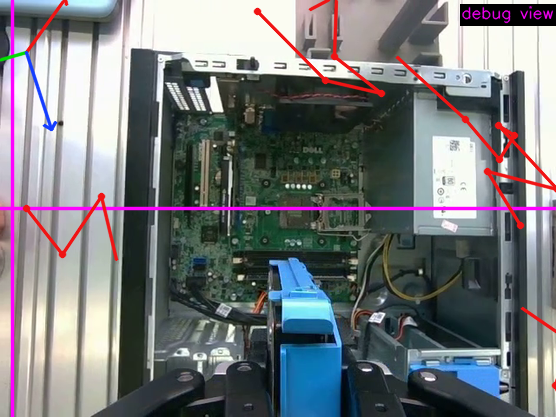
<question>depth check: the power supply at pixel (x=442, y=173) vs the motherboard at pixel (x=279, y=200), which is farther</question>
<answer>The motherboard</answer>
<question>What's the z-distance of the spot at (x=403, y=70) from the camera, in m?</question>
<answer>0.312 m</answer>
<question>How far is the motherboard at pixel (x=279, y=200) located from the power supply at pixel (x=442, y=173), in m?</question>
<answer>0.202 m</answer>
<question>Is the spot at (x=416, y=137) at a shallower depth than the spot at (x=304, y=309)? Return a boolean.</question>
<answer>False</answer>
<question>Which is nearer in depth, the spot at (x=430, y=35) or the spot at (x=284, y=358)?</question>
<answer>The spot at (x=284, y=358)</answer>
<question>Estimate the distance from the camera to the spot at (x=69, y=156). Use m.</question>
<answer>0.454 m</answer>
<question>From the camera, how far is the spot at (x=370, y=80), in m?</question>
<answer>0.310 m</answer>
